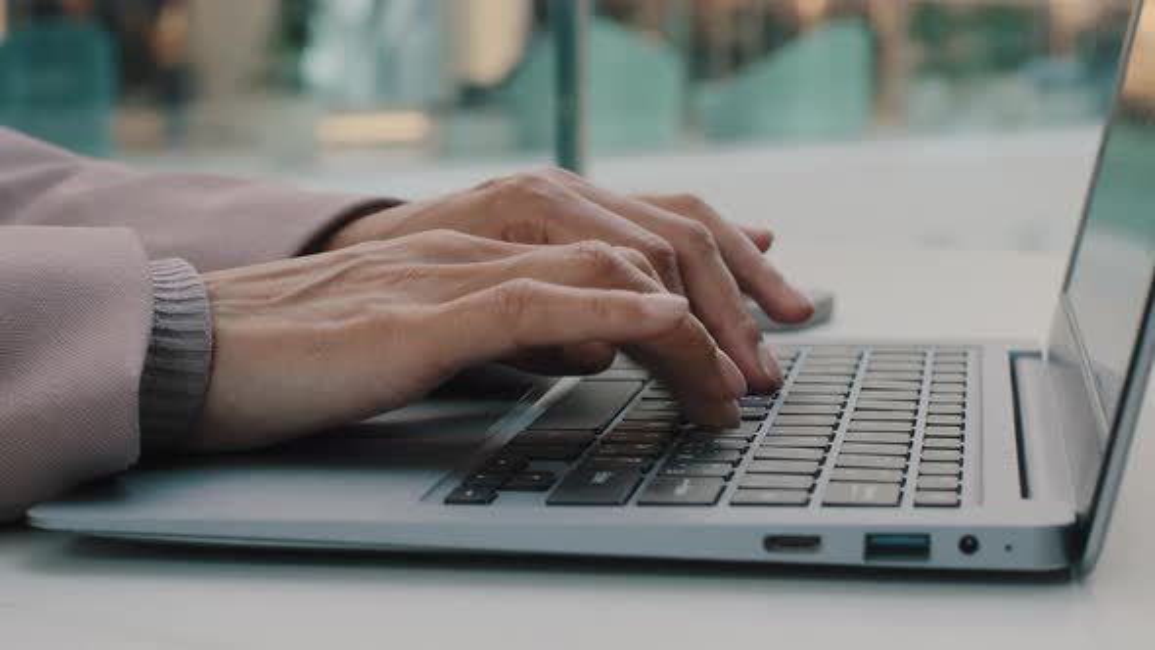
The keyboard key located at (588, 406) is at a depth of 53.5 centimeters.
